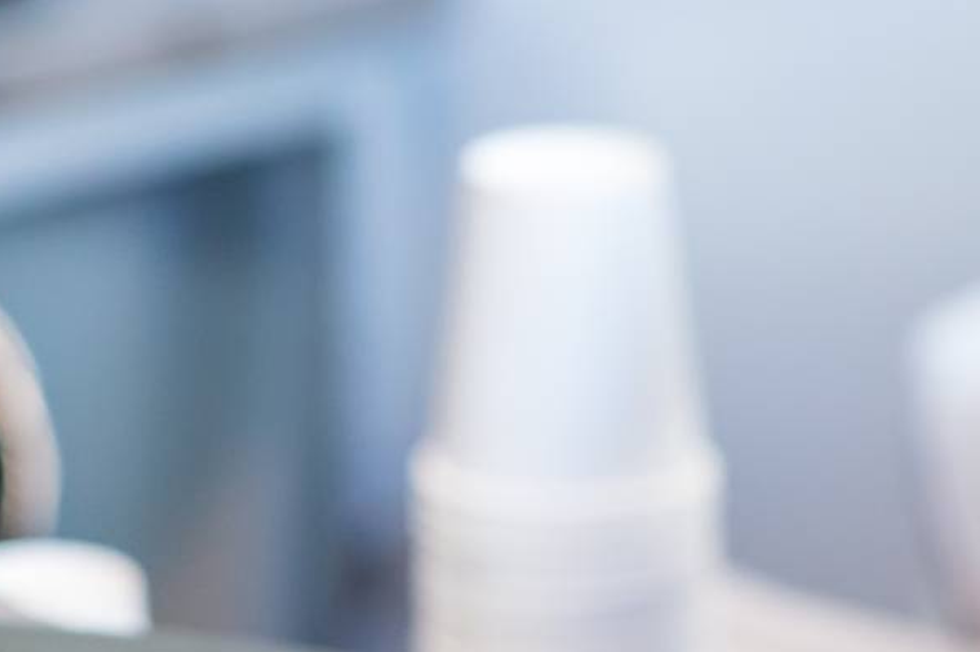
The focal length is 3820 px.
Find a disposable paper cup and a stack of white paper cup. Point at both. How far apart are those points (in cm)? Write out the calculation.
Disposable paper cup: at (568, 308), depth ≈ 97.3 cm
Stack of white paper cup: at (566, 436), depth ≈ 97.6 cm
Offset across the image ≈ 3.2 cm
Depth offset = 97.6 − 97.3 = 0.3 cm
Straight-line distance = √(offset across the image² + depth offset²) = √(3.2² + 0.3²) = 3.2 cm
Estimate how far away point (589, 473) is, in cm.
98.0
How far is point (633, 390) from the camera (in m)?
0.971
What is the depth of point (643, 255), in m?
0.965
